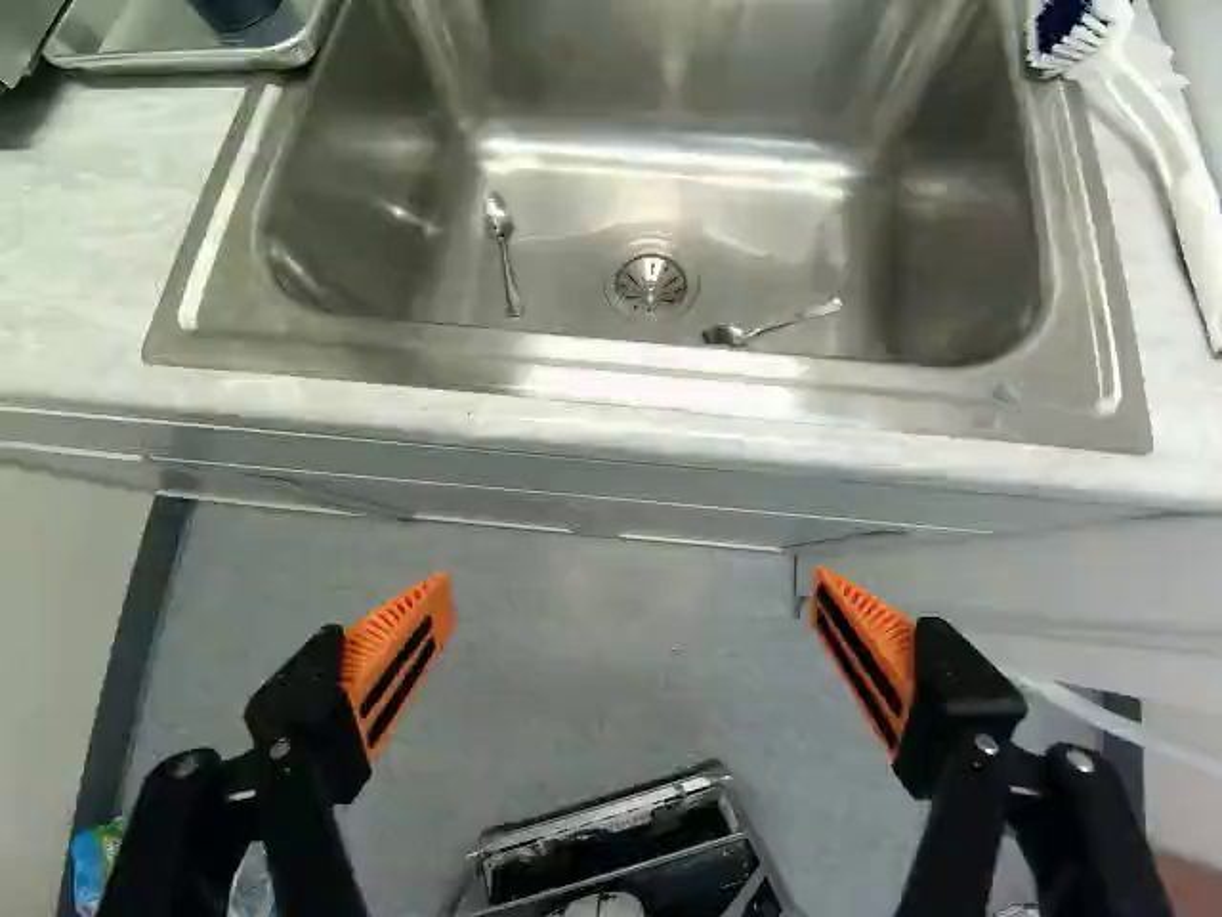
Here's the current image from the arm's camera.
Quick one: depth of the round drain @ <652, 283>? Answer: 0.535 m
Confirm or deny: the round drain @ <652, 283> is wider than 0.04 m. Return a boolean. Answer: true
From the camera's point of view, which is nearer: the metal tray @ <287, 54> or the sink @ <631, 373>? Answer: the sink
Please estimate how far the metal tray @ <287, 54> lies from the round drain @ <652, 283>. Answer: 0.362 m
